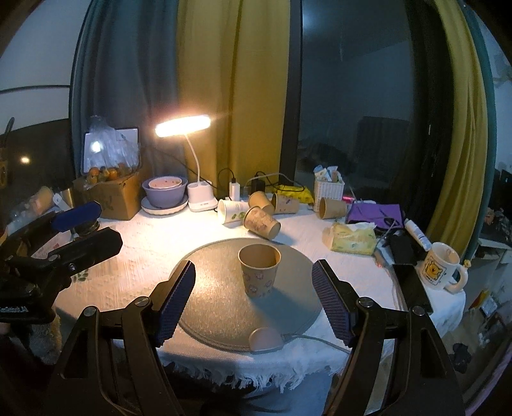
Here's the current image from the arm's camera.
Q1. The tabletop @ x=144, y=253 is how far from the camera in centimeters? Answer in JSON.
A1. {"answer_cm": 43}

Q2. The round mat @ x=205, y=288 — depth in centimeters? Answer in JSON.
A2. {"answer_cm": 35}

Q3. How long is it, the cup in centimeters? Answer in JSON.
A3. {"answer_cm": 10}

